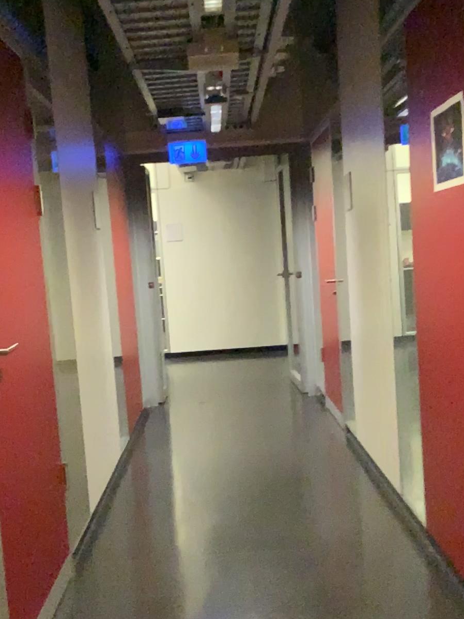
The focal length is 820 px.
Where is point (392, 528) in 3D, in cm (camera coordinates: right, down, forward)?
(73, 99, 369)

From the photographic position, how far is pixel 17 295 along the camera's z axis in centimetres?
276

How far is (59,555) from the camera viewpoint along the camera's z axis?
3.31 m

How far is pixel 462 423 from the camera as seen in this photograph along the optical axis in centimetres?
281

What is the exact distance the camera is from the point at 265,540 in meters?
3.65

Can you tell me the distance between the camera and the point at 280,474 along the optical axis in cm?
470

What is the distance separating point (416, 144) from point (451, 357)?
85 centimetres

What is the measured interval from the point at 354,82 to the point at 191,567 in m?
2.61

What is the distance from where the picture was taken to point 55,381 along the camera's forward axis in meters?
3.41

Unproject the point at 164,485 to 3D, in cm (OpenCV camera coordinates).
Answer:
(-38, 99, 456)

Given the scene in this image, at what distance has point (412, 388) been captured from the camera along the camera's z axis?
3.73m

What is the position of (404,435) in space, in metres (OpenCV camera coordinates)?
(0.82, 0.60, 3.91)

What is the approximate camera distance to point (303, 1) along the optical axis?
3.63 meters

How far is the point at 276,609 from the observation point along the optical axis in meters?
2.92
